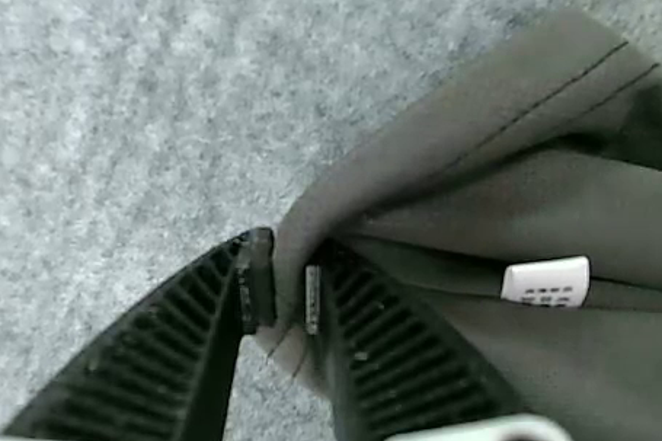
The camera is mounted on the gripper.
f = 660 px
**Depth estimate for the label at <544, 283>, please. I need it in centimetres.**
14 cm.

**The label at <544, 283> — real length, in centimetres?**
2 cm.

